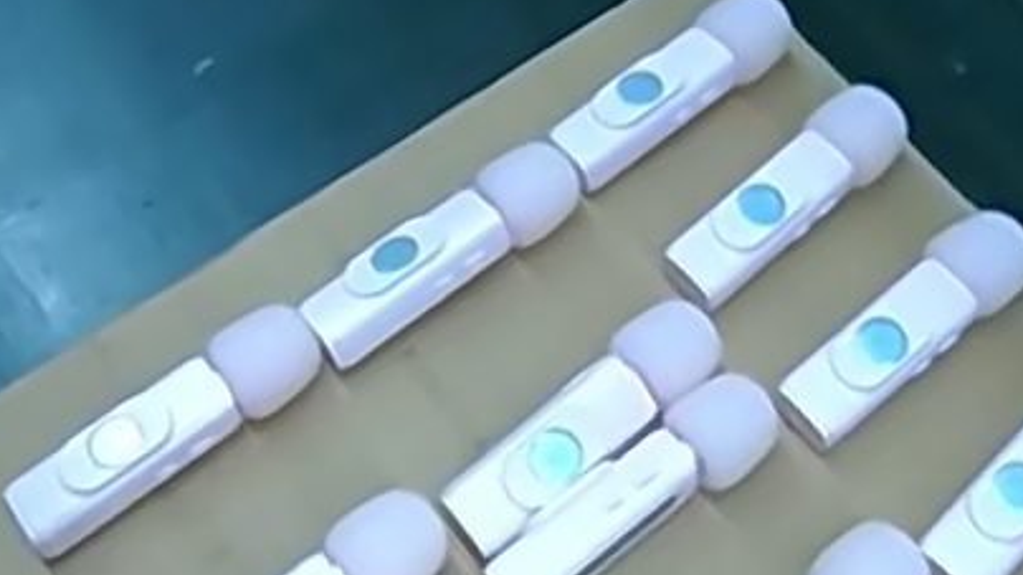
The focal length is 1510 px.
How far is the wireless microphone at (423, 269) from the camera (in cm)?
32.5
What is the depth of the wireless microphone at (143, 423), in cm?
30.4
